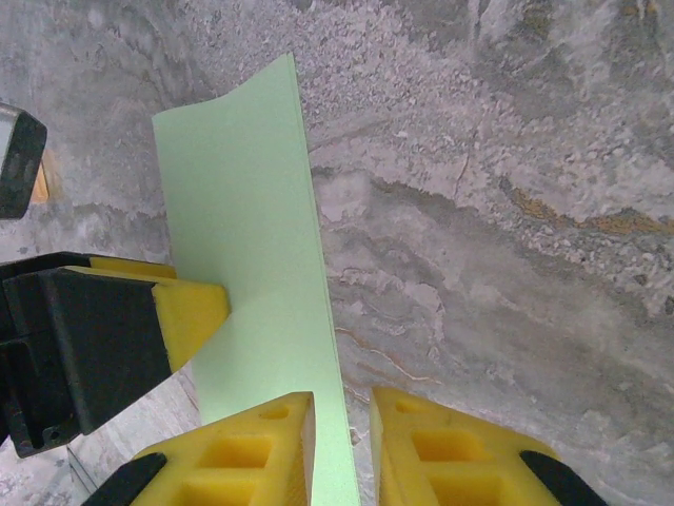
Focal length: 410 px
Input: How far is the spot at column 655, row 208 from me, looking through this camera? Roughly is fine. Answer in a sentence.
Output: Seen from the camera, the spot at column 655, row 208 lies at a depth of 8cm.
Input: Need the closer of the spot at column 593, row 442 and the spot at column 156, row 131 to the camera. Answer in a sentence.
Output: When the spot at column 593, row 442 and the spot at column 156, row 131 are compared by distance to the camera, the closer is the spot at column 593, row 442.
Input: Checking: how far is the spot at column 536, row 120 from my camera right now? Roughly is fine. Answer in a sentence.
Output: The spot at column 536, row 120 has a depth from the camera of 9cm.
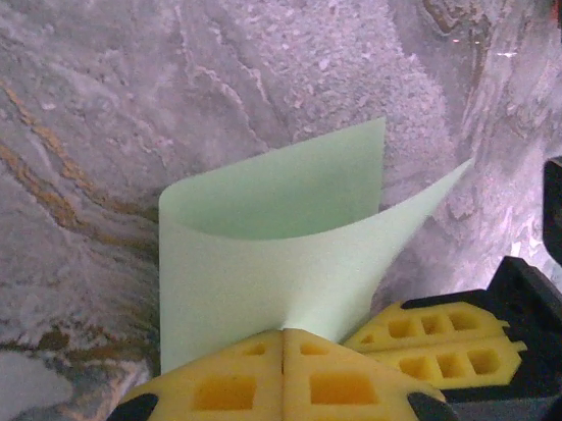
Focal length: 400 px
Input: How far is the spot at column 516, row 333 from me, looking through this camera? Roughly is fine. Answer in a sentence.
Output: Seen from the camera, the spot at column 516, row 333 lies at a depth of 15cm.
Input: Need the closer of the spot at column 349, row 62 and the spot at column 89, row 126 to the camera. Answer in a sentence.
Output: When the spot at column 349, row 62 and the spot at column 89, row 126 are compared by distance to the camera, the closer is the spot at column 89, row 126.
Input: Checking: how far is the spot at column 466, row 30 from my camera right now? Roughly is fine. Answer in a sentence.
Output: The spot at column 466, row 30 has a depth from the camera of 16cm.
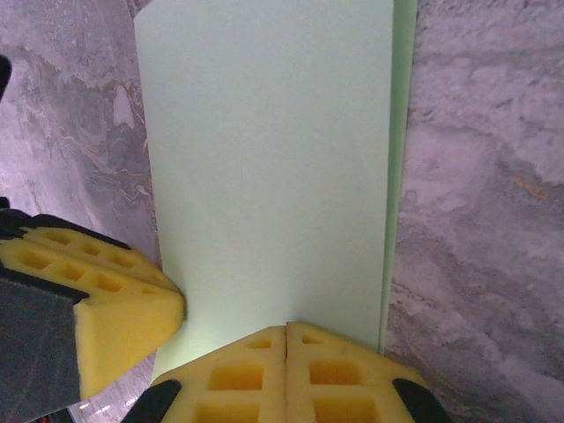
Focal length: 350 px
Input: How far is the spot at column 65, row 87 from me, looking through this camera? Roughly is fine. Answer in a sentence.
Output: Seen from the camera, the spot at column 65, row 87 lies at a depth of 20cm.
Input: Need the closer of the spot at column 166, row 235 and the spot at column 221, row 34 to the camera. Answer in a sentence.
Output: When the spot at column 166, row 235 and the spot at column 221, row 34 are compared by distance to the camera, the closer is the spot at column 221, row 34.
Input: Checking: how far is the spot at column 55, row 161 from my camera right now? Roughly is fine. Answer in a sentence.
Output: The spot at column 55, row 161 has a depth from the camera of 24cm.
